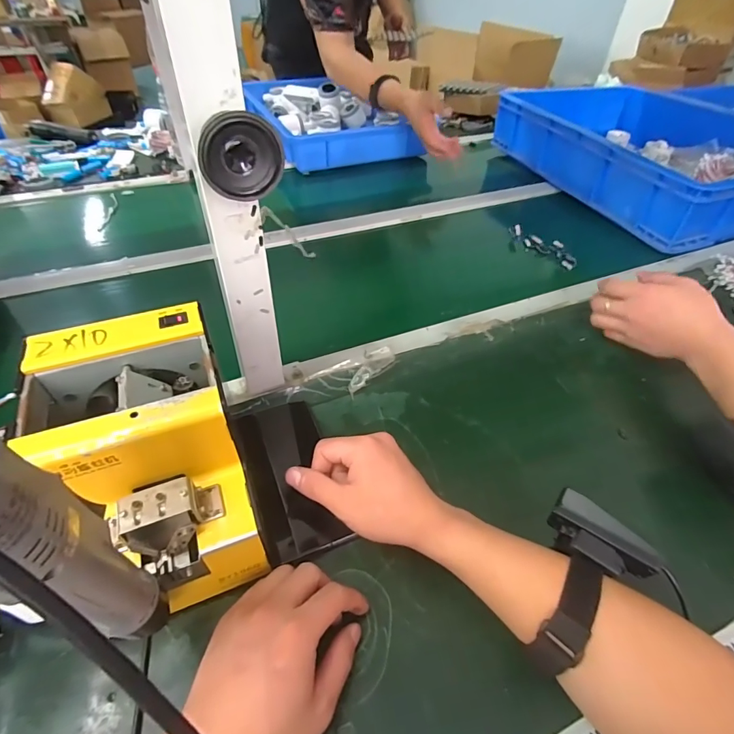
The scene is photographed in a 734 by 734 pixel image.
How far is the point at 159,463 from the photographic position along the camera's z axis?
11.22 inches

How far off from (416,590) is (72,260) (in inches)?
45.84

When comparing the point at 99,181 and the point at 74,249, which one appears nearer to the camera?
the point at 99,181

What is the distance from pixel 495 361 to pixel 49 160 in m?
1.057

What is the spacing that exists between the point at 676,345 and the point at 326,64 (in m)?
1.006

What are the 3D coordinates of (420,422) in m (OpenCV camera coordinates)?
(0.057, 0.059, 0.455)

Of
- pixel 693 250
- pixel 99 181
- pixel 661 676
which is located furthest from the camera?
pixel 99 181

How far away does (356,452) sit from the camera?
1.109ft

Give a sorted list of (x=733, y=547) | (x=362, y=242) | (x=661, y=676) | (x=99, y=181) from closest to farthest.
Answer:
(x=661, y=676) → (x=733, y=547) → (x=99, y=181) → (x=362, y=242)

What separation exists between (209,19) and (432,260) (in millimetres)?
1045

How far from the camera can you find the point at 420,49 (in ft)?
7.066

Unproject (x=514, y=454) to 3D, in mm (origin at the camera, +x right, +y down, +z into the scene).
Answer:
(149, 88, 427)

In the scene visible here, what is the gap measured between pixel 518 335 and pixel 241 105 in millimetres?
403

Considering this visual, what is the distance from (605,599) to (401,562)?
146mm

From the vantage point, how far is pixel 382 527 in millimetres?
321

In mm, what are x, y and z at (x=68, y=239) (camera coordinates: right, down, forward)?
(-719, -307, 1021)

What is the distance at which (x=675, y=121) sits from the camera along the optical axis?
0.996 m

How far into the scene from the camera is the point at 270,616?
0.265 m

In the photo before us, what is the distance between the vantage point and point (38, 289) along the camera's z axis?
2.220 ft

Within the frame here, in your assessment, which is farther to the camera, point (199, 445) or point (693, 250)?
point (693, 250)

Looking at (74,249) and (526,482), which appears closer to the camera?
(526,482)

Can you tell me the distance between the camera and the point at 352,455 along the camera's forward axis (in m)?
0.339

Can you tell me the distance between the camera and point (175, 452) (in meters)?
0.285
